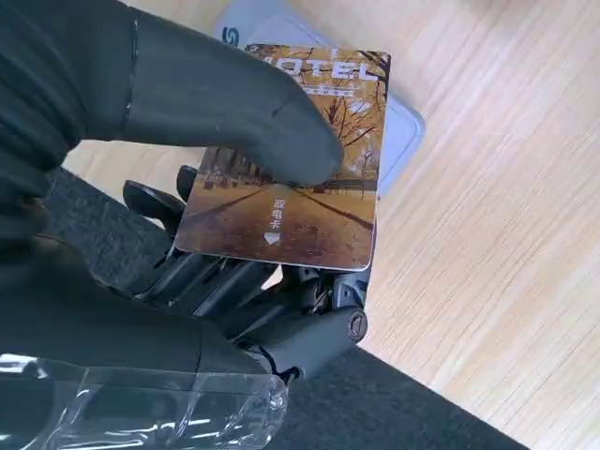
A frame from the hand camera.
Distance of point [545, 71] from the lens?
~248 mm
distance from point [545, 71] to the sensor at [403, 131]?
~110 mm
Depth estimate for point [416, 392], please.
~1164 mm
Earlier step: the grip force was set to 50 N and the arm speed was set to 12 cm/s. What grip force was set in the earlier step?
50 N
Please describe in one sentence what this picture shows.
Dark robotic fingers hold a hotel key card with an autumn scene printed on it, above a light wood-grain surface with a grey object lying on it.
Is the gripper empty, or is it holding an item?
The gripper is holding an item.
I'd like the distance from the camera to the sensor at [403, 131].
~228 mm
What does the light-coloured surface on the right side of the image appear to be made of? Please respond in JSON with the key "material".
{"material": "wood or wood-effect laminate"}
